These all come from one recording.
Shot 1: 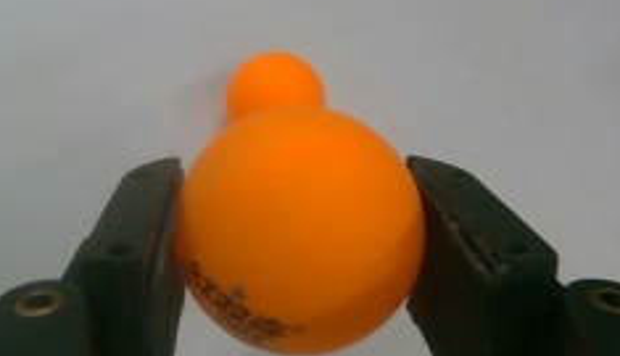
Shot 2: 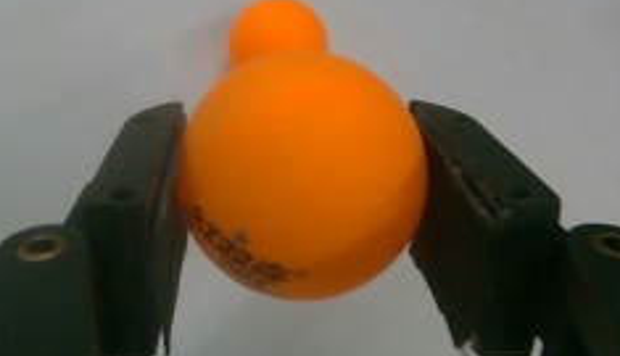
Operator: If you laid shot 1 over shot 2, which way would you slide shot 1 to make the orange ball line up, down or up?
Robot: Up
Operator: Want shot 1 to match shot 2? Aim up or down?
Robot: Down
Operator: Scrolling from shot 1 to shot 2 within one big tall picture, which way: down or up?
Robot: Down
